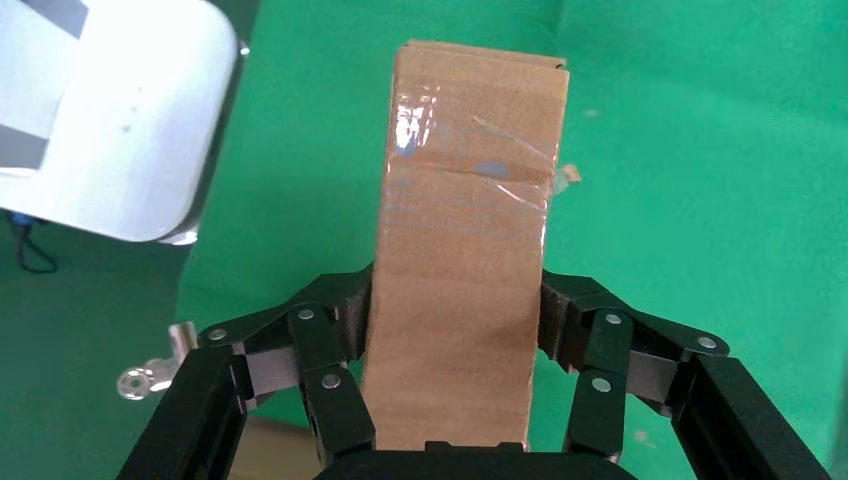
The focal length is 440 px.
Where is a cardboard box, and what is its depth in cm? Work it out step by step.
Position in the image: (451, 347)
Endpoints: (378, 242), (541, 259)
Size in the image = √((541 - 378)² + (259 - 242)²) = 164 px
True size ≈ 4.9 cm
Depth = focal length × true size / size in the image = 440 × 4.9 / 164 = 13.1 cm
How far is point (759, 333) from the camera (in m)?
0.36
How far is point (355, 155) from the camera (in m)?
0.37
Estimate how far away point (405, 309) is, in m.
0.13
